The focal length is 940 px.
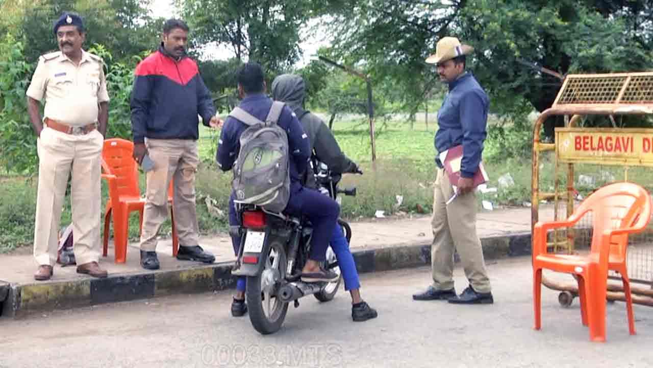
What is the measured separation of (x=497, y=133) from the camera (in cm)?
1759

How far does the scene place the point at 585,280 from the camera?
18.6 feet

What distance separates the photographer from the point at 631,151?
6.11 meters

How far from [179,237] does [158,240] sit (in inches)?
42.8

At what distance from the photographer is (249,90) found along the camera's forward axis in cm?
596

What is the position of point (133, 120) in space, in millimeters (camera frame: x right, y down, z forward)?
(-1427, -467, 6980)

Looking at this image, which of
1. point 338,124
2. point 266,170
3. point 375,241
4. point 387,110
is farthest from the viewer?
point 338,124

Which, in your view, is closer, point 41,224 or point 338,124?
point 41,224

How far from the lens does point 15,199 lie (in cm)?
884

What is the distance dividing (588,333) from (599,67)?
968cm

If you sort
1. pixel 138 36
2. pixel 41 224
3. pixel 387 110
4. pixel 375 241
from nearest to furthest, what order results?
pixel 41 224, pixel 375 241, pixel 387 110, pixel 138 36

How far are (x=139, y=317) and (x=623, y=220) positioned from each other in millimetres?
3232

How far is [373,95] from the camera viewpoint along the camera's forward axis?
1825 centimetres

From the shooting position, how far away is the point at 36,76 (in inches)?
260

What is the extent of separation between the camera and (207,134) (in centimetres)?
1736

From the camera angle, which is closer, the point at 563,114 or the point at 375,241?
the point at 563,114

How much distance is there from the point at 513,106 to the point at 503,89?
2.55ft

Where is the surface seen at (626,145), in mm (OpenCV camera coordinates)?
(1954, -251, 6133)

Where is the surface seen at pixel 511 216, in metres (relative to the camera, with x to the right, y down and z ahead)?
(2.10, 0.37, 10.71)

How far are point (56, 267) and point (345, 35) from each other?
11.1 metres

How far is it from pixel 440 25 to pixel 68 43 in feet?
36.9

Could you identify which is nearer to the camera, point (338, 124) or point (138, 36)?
point (138, 36)

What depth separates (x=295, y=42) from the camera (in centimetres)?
2272
